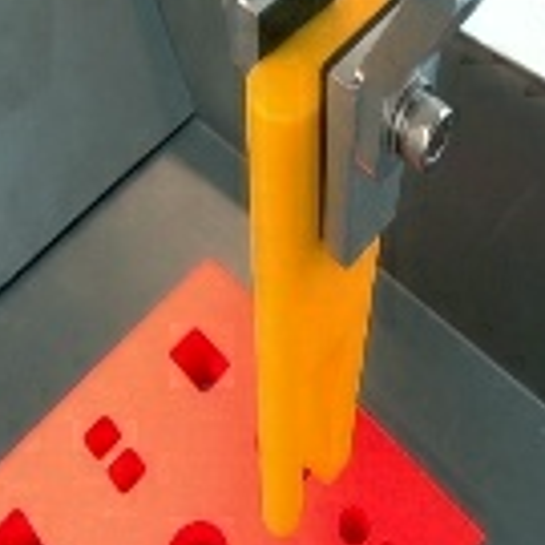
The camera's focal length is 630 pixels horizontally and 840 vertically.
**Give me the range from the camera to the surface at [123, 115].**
558 mm

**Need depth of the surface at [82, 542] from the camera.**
348 mm

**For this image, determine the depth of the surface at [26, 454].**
377 mm

